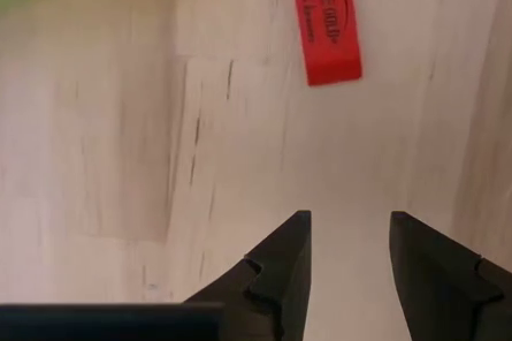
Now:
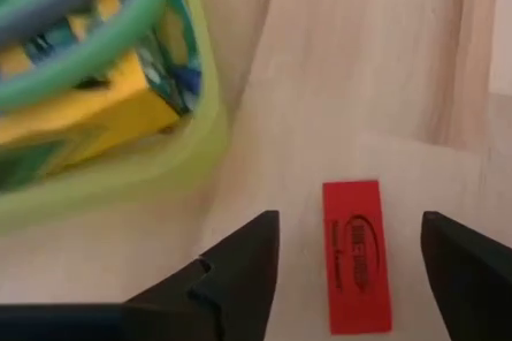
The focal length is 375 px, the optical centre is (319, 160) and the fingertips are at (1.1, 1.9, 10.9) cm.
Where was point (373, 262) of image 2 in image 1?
[342, 14]
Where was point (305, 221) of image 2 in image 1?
out of view
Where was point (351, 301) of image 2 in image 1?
[325, 53]
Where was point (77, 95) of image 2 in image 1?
out of view
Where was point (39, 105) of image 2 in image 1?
out of view
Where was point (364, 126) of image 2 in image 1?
out of view
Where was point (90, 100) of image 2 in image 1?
out of view
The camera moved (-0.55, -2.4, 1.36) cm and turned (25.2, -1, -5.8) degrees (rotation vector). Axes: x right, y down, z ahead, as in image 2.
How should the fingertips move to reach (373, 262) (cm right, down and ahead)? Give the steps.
In image 1: (342, 14)
Lens distortion: small
Without the rotation = (342, 14) rotated by (-25.2, 1, 5.8) degrees = (353, 189)
Parallax in y = 189 − 262 = -73 px
Pixels from centre = 189 − 160 = 29 px
Depth = (focal length × move down − pixels from centre × move ahead) / parallax = (375 × (-2.4) − 29 × 1.36) / (-73) = (-900 − 39.44) / (-73) = -939.44 / (-73) = 12.9 cm
Right of the camera = (x − centre x) × depth / focal length = (373 − 319) × 12.9 / 375 = 1.9 cm
Down from the camera = (y − centre y) × depth / focal length = (262 − 160) × 12.9 / 375 = 3.5 cm
Offset = (right, down, depth) − fingertips = (1.9, 3.5, 12.9) − (1.1, 1.9, 10.9) = (0.8, 1.6, 2.0) cm
If I closed now, would that point be between the fingertips? no
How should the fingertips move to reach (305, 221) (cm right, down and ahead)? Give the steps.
In image 1: out of view, so can't triangulate
Depth by eye ≈ 13.3 cm
Right of the camera = (x − centre x) × depth / focal length = (305 − 319) × 13.3 / 375 = -0.5 cm
Down from the camera = (y − centre y) × depth / focal length = (221 − 160) × 13.3 / 375 = 2.2 cm
Offset = (right, down, depth) − fingertips = (-0.5, 2.2, 13.3) − (1.1, 1.9, 10.9) = (-1.6, 0.3, 2.4) cm
If I closed now, would that point be between the fingertips? no
